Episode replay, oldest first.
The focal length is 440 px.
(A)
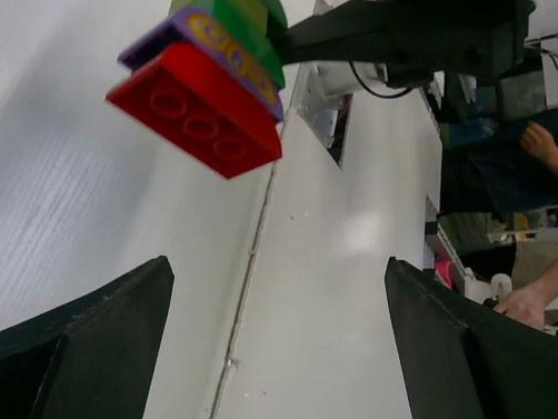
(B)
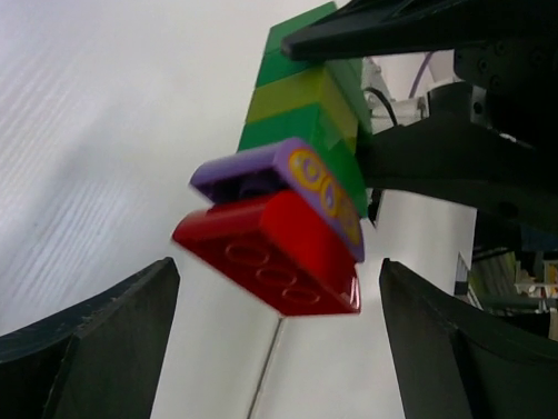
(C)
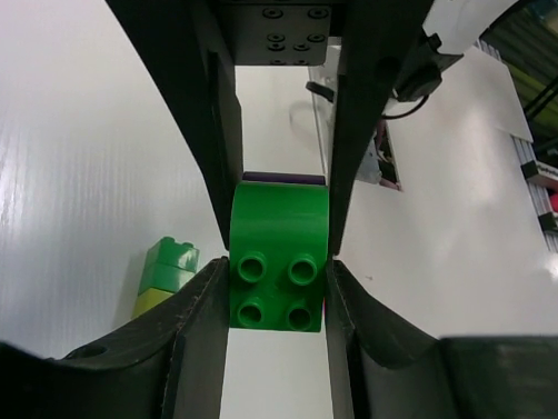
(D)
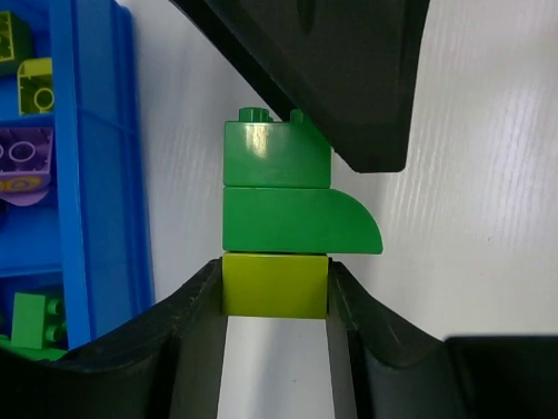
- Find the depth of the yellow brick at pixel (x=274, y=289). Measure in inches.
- 5.0 in
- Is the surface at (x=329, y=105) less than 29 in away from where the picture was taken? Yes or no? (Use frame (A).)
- yes
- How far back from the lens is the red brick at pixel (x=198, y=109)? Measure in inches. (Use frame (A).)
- 6.3 in
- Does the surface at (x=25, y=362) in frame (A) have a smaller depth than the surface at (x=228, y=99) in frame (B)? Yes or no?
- yes
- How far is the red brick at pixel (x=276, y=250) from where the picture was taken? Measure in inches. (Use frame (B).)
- 4.6 in
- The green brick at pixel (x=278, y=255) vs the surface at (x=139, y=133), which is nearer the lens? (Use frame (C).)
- the green brick at pixel (x=278, y=255)
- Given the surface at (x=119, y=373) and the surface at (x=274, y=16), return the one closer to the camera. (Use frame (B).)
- the surface at (x=119, y=373)
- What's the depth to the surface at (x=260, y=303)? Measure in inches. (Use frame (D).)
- 5.1 in
